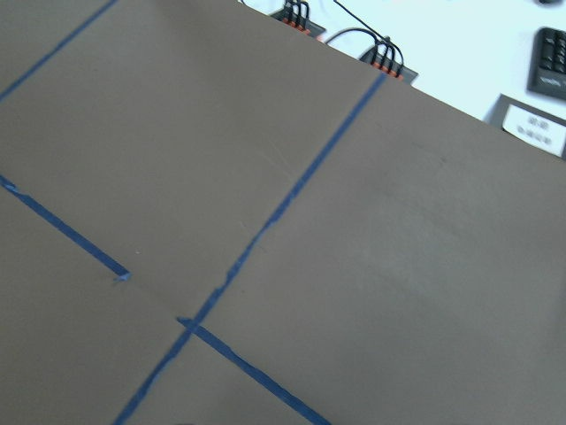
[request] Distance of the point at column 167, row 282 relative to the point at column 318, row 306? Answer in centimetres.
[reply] 16.1cm
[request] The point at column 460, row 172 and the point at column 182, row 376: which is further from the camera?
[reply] The point at column 460, row 172
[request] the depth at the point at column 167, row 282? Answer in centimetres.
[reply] 43.2cm
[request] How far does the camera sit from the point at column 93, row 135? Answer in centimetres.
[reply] 51.1cm
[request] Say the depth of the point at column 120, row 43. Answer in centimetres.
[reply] 57.4cm
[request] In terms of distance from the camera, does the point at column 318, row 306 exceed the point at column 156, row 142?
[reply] Nope
